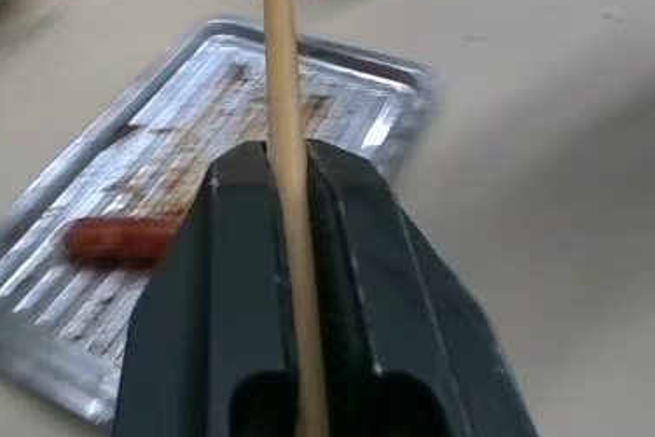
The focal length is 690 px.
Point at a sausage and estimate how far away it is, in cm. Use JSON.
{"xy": [137, 240], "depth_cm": 28.7}
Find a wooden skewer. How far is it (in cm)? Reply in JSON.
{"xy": [283, 98], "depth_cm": 9.9}
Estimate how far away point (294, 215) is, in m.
0.081
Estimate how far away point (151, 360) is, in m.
0.062
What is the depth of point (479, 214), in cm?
29.4
